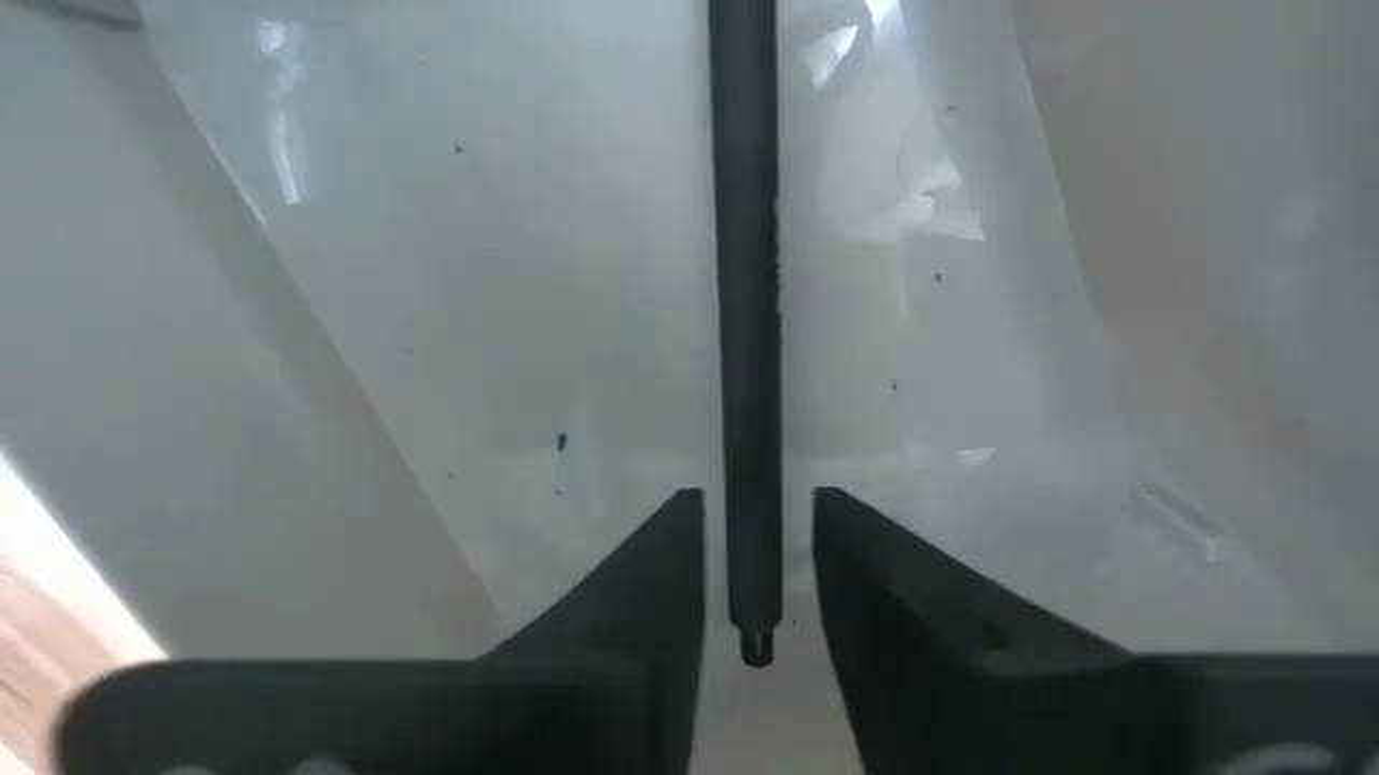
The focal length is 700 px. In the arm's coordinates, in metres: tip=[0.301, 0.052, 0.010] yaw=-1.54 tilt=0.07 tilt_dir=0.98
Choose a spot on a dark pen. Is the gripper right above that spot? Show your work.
Dark pen: at (742, 323)
Going straight down, the gripper lands at: (757, 478)
Error right in the image ≈ -0.003 m
Error up in the image ≈ 0.027 m
Image right, in the arm's axes = (cos(yaw), sin(yaw)) = (cos(-1.54), sin(-1.54)) = (0.031, -1.000)
Image up, in the arm's axes = (-sin(yaw), cos(yaw)) = (1.000, 0.031)
Move = error right × image right + error up × image up = -0.003 × (0.031, -1.000) + 0.027 × (1.000, 0.031) = (0.027, 0.004) m
New position = tip + move = (0.301, 0.052) + (0.027, 0.004) = (0.328, 0.056) m
Distance to move = √(0.027² + 0.004²) = 0.027 m
Lined up (within 0.02 m)? 0.027 ≥ 0.02, so no
